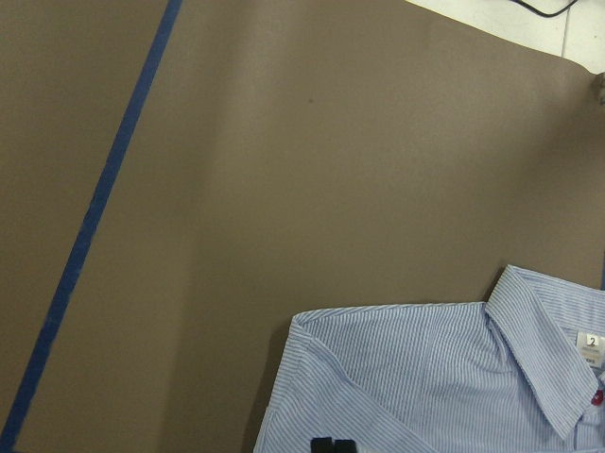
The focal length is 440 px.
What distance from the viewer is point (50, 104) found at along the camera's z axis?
0.301m

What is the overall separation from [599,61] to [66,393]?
646mm

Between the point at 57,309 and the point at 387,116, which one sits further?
the point at 387,116

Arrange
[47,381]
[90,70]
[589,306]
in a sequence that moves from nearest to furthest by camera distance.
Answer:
[47,381]
[90,70]
[589,306]

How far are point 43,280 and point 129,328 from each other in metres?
0.063

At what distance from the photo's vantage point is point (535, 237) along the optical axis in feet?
1.165

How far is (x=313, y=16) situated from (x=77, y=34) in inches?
6.98

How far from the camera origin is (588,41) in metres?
0.534

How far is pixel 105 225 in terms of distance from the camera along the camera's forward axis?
29.4 cm

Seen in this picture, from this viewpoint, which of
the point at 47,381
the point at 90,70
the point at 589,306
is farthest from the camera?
the point at 589,306

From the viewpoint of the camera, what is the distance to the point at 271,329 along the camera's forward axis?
0.991 ft

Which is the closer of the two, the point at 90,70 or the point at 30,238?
the point at 30,238

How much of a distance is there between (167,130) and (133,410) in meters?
0.189

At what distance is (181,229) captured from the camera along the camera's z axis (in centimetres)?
30.3

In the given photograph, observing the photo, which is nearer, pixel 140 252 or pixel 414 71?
pixel 140 252

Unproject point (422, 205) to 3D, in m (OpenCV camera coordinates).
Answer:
(0.093, -0.019, 0.342)

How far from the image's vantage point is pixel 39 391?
0.884ft

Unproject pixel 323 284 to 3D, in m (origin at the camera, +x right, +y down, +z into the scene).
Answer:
(0.015, 0.040, 0.315)

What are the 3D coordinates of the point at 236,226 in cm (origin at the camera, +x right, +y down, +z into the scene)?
(-4.7, -0.2, 31.1)

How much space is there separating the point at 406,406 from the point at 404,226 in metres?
0.130

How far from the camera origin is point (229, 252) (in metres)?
0.307

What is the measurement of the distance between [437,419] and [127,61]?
0.339 meters

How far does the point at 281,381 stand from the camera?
29.6cm
